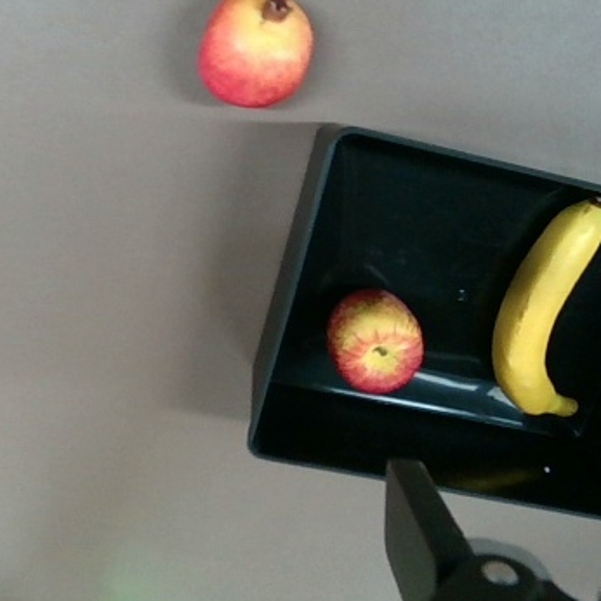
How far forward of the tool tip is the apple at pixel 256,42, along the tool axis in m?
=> approximately 0.273 metres
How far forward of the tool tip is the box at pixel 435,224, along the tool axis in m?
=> approximately 0.380 metres
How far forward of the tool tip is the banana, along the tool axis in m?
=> approximately 0.352 metres
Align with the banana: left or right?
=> right
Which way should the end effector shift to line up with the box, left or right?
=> right
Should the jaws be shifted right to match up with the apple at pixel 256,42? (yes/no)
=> yes
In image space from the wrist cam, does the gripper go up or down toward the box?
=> up
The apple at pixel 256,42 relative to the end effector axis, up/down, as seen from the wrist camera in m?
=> 0.163 metres up
